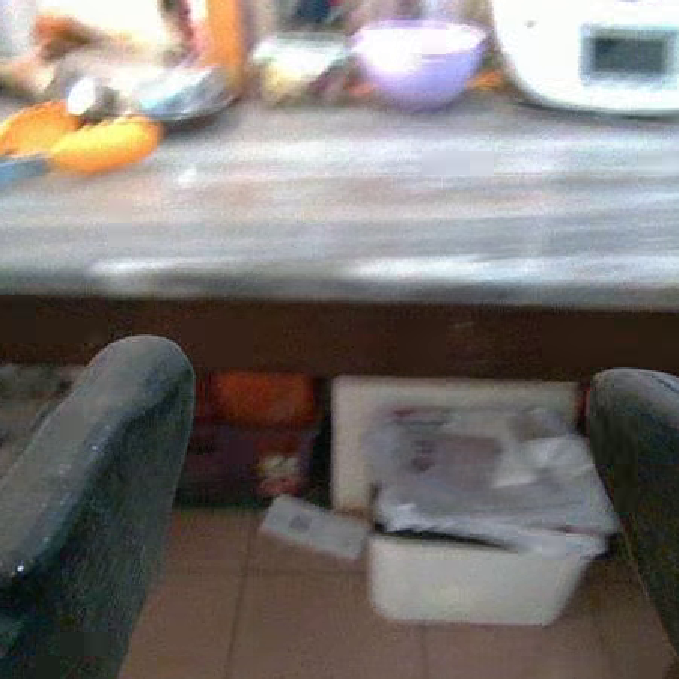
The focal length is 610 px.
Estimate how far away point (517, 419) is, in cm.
90.7
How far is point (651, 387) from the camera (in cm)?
8.8
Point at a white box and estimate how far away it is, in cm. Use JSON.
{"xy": [420, 580], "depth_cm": 85.4}
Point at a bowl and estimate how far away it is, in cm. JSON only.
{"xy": [417, 63], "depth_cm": 62.1}
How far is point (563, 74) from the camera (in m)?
0.652
